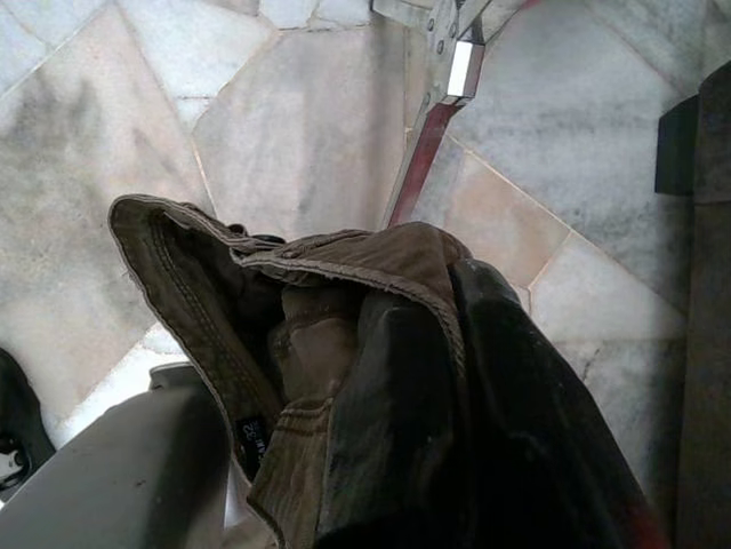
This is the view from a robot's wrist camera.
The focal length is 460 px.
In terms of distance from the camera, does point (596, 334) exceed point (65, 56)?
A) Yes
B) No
A) Yes
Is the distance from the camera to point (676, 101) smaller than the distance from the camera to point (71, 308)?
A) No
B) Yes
A) No
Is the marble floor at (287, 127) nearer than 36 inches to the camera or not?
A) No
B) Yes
B) Yes
